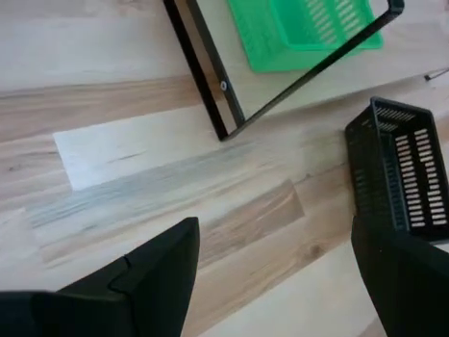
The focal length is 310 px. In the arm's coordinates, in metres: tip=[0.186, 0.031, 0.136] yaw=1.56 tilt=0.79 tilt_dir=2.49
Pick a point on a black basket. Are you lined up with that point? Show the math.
Black basket: at (399, 176)
Spot straight below the gripper: (156, 246)
Offset right in the picture ≈ 0.305 m
Offset up in the picture ≈ 0.092 m
Picture right, in the arm's axes = (cos(yaw), sin(yaw)) = (cos(1.56), sin(1.56)) = (0.011, 1.000)
Picture up, in the arm's axes = (-sin(yaw), cos(yaw)) = (-1.000, 0.011)
Move = offset right × picture right + offset up × picture up = 0.305 × (0.011, 1.000) + 0.092 × (-1.000, 0.011) = (-0.089, 0.306) m
New position = tip + move = (0.186, 0.031) + (-0.089, 0.306) = (0.097, 0.337) m
Length of the move = √((-0.089)² + 0.306²) = 0.319 m
Lined up (within 0.02 m)? 0.319 ≥ 0.02, so no
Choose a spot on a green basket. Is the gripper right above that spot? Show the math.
Green basket: at (294, 30)
Spot straight below the gripper: (156, 246)
Offset right in the picture ≈ 0.100 m
Offset up in the picture ≈ 0.197 m
Picture right, in the arm's axes = (cos(yaw), sin(yaw)) = (cos(1.56), sin(1.56)) = (0.011, 1.000)
Picture up, in the arm's axes = (-sin(yaw), cos(yaw)) = (-1.000, 0.011)
Move = offset right × picture right + offset up × picture up = 0.100 × (0.011, 1.000) + 0.197 × (-1.000, 0.011) = (-0.196, 0.102) m
New position = tip + move = (0.186, 0.031) + (-0.196, 0.102) = (-0.010, 0.133) m
Length of the move = √((-0.196)² + 0.102²) = 0.221 m
Lined up (within 0.02 m)? 0.221 ≥ 0.02, so no
